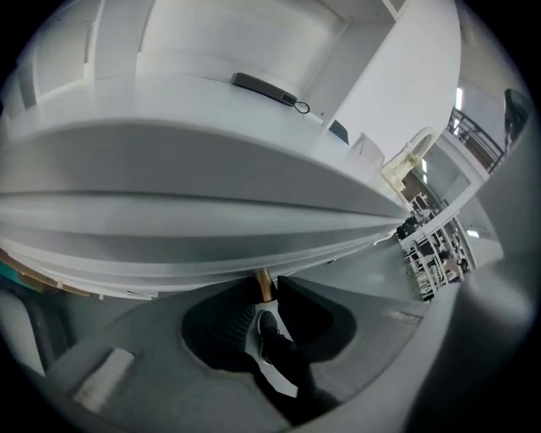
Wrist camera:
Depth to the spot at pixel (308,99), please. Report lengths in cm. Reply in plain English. Relative to the camera, the spot at pixel (308,99) sits at a depth of 42.7cm.
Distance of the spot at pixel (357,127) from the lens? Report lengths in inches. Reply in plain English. The range from the camera to the spot at pixel (357,127) is 24.4in.
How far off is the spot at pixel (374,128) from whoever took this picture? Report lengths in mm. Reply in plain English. The spot at pixel (374,128) sits 630mm from the camera.
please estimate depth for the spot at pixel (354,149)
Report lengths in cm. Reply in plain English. From the viewpoint of this photo, the spot at pixel (354,149) is 74.2cm away.
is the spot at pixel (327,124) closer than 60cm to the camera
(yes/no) Yes.
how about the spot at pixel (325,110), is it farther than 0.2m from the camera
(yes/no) Yes.
